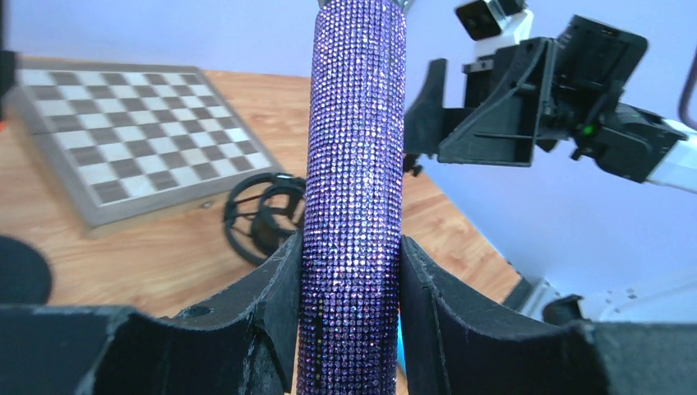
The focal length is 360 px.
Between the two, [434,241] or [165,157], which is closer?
[165,157]

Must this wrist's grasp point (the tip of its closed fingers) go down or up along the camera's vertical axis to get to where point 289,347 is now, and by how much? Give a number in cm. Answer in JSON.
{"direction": "down", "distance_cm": 2.5}

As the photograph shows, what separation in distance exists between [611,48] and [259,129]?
544 millimetres

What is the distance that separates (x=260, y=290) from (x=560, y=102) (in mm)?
367

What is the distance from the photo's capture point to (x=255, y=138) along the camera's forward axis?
0.607 meters

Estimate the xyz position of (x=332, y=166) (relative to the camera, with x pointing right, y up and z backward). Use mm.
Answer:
(-8, 12, -129)

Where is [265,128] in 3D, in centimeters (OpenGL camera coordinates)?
(-17.2, 13.9, -68.4)

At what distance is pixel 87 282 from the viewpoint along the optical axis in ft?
1.172

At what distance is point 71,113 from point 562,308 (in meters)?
0.734

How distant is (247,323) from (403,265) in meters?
0.066

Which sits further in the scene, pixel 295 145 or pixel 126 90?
pixel 295 145

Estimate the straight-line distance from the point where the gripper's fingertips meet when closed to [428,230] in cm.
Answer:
60.7

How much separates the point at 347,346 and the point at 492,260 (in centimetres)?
74.3

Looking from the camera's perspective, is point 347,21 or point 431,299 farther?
point 347,21

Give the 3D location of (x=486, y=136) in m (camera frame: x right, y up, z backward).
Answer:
(0.103, 0.050, -0.277)

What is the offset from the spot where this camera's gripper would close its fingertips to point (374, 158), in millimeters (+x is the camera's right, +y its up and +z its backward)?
(8, 33, 21)

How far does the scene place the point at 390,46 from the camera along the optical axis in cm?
13.9

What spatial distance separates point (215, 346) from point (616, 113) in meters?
0.420

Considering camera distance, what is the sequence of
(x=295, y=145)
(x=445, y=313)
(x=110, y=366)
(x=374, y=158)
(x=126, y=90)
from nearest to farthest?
(x=110, y=366) → (x=445, y=313) → (x=374, y=158) → (x=126, y=90) → (x=295, y=145)

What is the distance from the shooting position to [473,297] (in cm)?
8.4

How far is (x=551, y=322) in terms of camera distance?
53.1 centimetres

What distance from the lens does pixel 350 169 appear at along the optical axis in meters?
0.127

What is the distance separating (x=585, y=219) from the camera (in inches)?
30.27

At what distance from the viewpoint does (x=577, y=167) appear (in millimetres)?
758

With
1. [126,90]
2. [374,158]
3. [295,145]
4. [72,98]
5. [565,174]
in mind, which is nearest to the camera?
[374,158]

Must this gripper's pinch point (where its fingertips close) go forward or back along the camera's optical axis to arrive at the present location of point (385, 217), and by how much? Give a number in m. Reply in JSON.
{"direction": "back", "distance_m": 0.022}

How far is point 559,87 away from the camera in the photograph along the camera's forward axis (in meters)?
0.345
